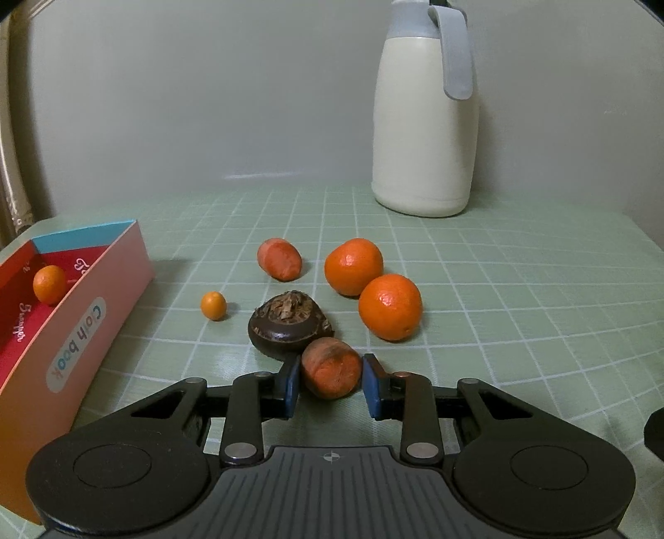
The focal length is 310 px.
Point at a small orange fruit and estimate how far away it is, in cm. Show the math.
Location: (390, 302)
Endpoints: (369, 283), (415, 330)
Span in pixels = √((415 - 369)² + (330 - 283)²) = 66 px
Actual span ≈ 3.9 cm
Distance = focal length × actual span / span in pixels = 310 × 3.9 / 66 = 18.3 cm
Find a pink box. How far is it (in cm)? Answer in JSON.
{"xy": [93, 307], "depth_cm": 16.1}
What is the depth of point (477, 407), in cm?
7.6
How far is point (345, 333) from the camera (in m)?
0.196
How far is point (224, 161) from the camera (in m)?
0.443
